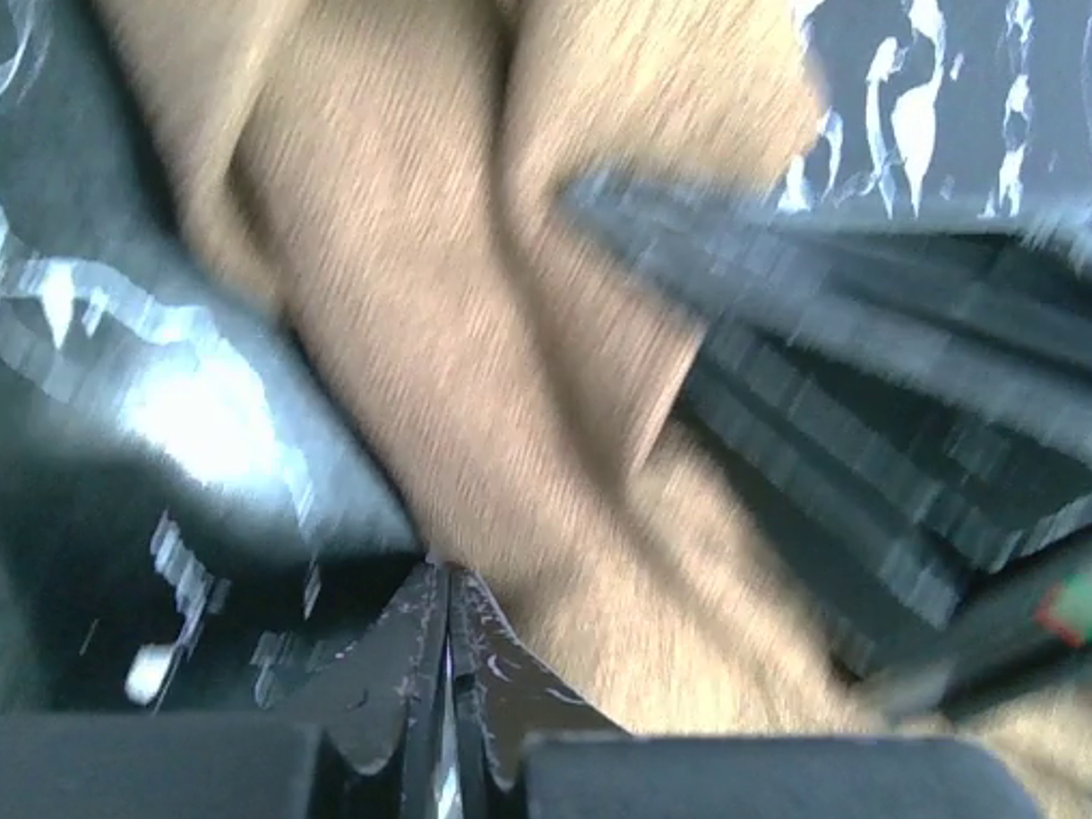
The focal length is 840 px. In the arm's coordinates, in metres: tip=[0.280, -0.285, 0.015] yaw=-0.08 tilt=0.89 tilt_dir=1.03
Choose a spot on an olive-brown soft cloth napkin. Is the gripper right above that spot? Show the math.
Olive-brown soft cloth napkin: at (372, 125)
Going straight down, the gripper lands at: (448, 591)
Offset right in the picture ~ -0.019 m
Offset up in the picture ~ 0.075 m
Picture right, in the arm's axes = (cos(yaw), sin(yaw)) = (cos(-0.08), sin(-0.08)) = (0.997, -0.080)
Picture up, in the arm's axes = (-sin(yaw), cos(yaw)) = (0.080, 0.997)
Move = offset right * picture right + offset up * picture up = -0.019 * (0.997, -0.080) + 0.075 * (0.080, 0.997) = (-0.013, 0.076) m
New position = tip + move = (0.280, -0.285) + (-0.013, 0.076) = (0.267, -0.209) m
Distance to move = sqrt((-0.013)**2 + 0.076**2) = 0.077 m
Lined up (within 0.02 m)? 0.077 >= 0.02, so no
